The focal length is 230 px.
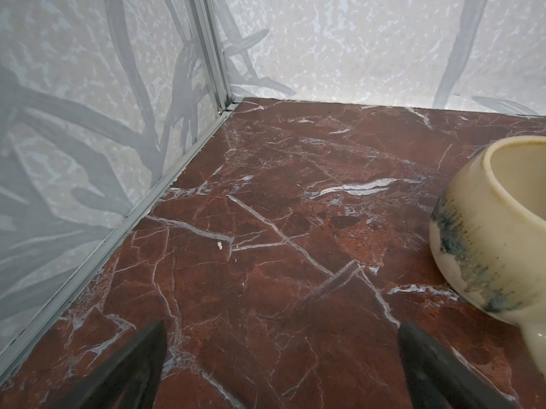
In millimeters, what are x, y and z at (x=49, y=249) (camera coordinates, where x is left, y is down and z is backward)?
(233, 44, -253)

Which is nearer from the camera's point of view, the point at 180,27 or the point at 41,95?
the point at 41,95

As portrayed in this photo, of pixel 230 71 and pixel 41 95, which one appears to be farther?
pixel 230 71

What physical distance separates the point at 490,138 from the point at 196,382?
0.40m

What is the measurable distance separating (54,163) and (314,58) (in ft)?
1.23

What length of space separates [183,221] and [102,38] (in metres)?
0.22

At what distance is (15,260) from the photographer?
0.753 ft

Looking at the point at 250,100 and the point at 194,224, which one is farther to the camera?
the point at 250,100

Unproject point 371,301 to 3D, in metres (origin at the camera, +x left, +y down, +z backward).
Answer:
(-0.075, 0.068, -0.170)

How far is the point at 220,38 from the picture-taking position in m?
0.41

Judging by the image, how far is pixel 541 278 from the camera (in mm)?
104

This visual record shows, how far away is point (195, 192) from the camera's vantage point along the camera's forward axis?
27.1 centimetres

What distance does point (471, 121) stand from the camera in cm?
30.6

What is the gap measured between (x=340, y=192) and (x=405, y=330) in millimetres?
171

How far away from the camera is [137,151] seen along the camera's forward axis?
33.1 cm

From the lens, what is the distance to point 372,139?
30.1cm

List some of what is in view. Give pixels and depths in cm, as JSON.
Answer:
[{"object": "beige mug", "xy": [525, 227], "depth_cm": 10.3}]

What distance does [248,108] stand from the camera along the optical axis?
0.40m
